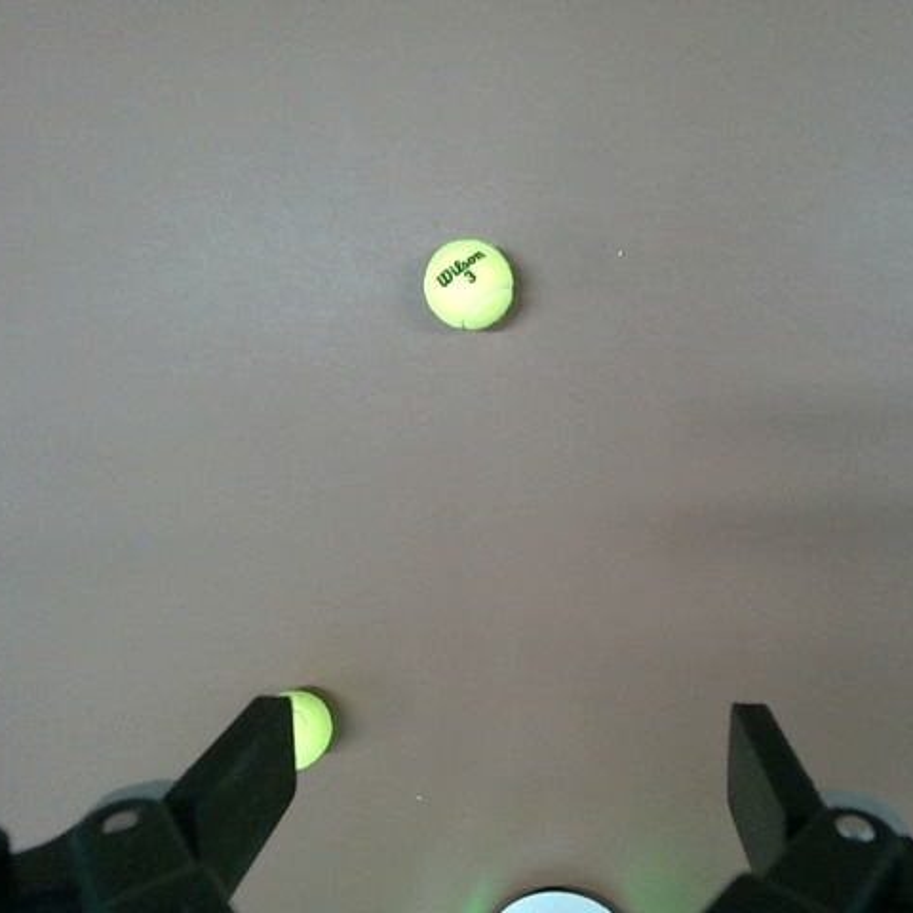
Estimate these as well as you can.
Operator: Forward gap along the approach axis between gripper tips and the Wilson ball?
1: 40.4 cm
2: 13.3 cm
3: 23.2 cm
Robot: 1
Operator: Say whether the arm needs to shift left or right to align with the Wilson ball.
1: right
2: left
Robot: 2
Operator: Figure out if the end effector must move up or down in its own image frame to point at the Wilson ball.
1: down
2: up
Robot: 2
